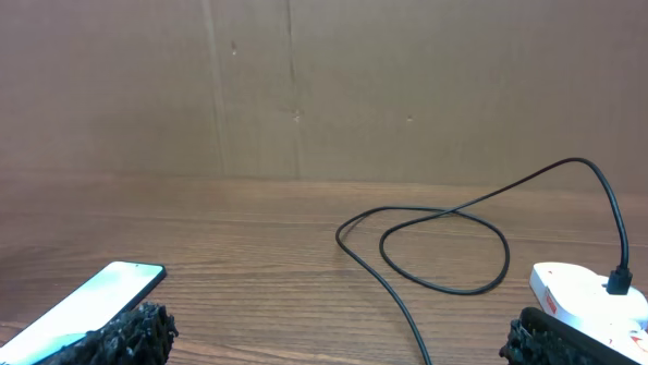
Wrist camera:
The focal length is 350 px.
> If the gripper were to line up with the phone at [107, 295], would it shift left or right? Use a full sentence.
The side of the gripper that the phone at [107, 295] is on is the left.
> how far is the phone at [107, 295] in front of gripper along the direction its pointing
Use cm. Use a full sentence.
Counting only the direction the gripper points, the phone at [107, 295] is ahead of the jaw tips by 21.4 cm.
